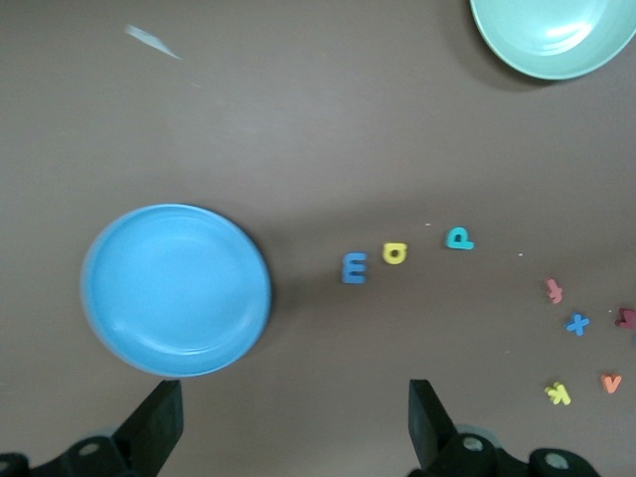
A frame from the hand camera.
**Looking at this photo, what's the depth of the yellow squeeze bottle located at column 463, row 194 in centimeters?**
I can't answer that: there isn't a yellow squeeze bottle in the photo.

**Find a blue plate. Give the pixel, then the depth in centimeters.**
column 176, row 290, 43.7 centimeters

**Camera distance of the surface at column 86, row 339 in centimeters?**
44.8 centimeters

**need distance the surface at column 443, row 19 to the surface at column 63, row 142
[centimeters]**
42.3 centimeters

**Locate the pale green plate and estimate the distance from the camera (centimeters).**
column 557, row 35, 41.4 centimeters

